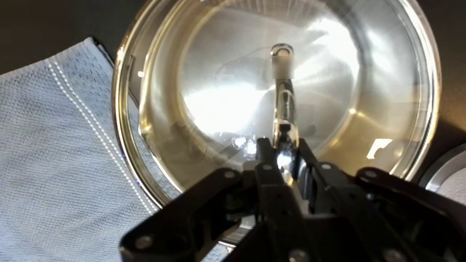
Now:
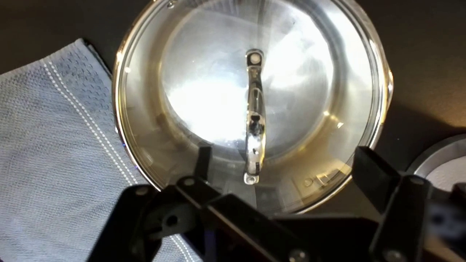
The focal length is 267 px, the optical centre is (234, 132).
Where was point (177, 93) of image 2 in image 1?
[195, 95]
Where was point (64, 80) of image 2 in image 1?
[70, 82]
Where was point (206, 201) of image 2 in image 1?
on the gripper
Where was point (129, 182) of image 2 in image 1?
[136, 191]
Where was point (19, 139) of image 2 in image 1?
[17, 145]
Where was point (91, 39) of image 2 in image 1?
[99, 38]
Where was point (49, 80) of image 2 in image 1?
[54, 82]
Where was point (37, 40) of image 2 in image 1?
[42, 39]
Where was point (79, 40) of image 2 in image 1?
[88, 39]
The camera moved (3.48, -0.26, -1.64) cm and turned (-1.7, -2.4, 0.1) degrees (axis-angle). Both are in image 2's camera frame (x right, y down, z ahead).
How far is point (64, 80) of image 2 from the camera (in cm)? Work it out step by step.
Match in image 1: (70, 82)
Lens distortion: small
Without the rotation = (70, 82) rotated by (1.7, 2.4, -0.1) degrees = (84, 75)
Disparity in x = 84 − 64 = 20 px
Pixels from centre = 84 − 234 = -150 px
Depth = (focal length × move right − pixels from centre × move ahead) / disparity = (267 × 3.48 − (-150) × (-1.64)) / 20 = (929.16 − 246) / 20 = 683.16 / 20 = 34.2 cm
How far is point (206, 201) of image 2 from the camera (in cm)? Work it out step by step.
Match in image 1: it moves with the camera, so can't triangulate
Depth by eye ≈ 10.1 cm
